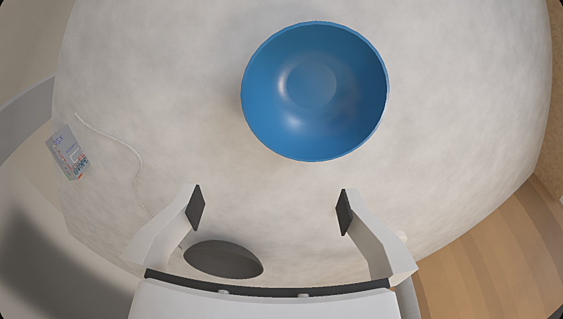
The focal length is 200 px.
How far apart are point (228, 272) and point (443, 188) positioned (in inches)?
22.61

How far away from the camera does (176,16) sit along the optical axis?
0.16 meters

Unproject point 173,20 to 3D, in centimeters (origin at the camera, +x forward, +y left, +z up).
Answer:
(15.9, 11.8, 15.3)

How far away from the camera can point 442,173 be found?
0.991 feet

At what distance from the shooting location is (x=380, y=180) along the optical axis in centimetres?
30.6

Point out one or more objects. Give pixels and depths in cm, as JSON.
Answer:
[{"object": "box", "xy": [68, 153], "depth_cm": 22.2}, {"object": "bowl", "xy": [315, 91], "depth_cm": 21.3}]

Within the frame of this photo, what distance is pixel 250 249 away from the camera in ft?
1.46

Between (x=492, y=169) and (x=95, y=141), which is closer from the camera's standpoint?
(x=95, y=141)

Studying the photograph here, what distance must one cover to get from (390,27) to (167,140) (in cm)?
32.2

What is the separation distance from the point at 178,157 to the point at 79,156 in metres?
0.25

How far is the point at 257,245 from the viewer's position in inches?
16.93

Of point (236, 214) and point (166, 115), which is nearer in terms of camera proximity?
point (166, 115)

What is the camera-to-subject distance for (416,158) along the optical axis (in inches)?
10.95

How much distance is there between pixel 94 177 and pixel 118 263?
0.75 m

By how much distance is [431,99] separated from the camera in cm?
21.5

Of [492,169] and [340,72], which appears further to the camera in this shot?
[492,169]

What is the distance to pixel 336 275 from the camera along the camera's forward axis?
58.4 centimetres

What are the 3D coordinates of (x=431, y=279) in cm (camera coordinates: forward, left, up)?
(50.5, -57.0, -45.4)
